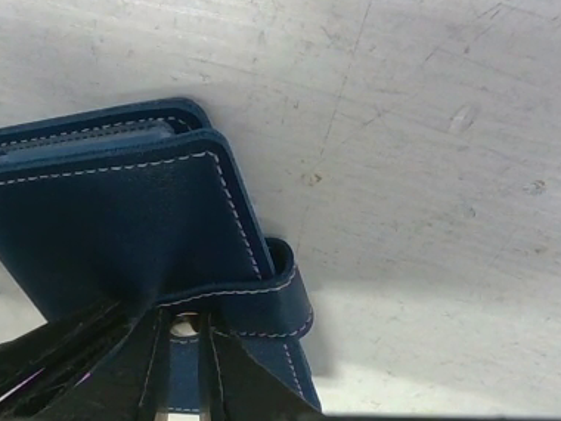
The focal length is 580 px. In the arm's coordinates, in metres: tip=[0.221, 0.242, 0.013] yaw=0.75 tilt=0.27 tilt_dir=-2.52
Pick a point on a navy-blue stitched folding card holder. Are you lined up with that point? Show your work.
Navy-blue stitched folding card holder: at (96, 204)
Where the gripper would land: (200, 271)
Error right in the image ≈ -0.021 m
Error up in the image ≈ 0.033 m
Image right, in the arm's axes = (cos(yaw), sin(yaw)) = (cos(0.75), sin(0.75)) = (0.732, 0.682)
Image up, in the arm's axes = (-sin(yaw), cos(yaw)) = (-0.682, 0.732)
Move = error right × image right + error up × image up = -0.021 × (0.732, 0.682) + 0.033 × (-0.682, 0.732) = (-0.038, 0.010) m
New position = tip + move = (0.221, 0.242) + (-0.038, 0.010) = (0.183, 0.252) m
Distance to move = √((-0.038)² + 0.010²) = 0.039 m
Lined up (within 0.02 m)? 0.039 ≥ 0.02, so no
